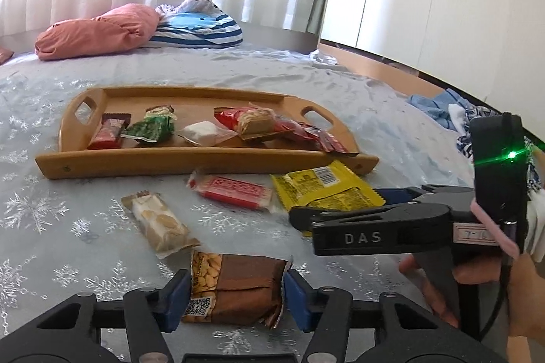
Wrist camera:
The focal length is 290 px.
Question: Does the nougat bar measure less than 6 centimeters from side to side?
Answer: yes

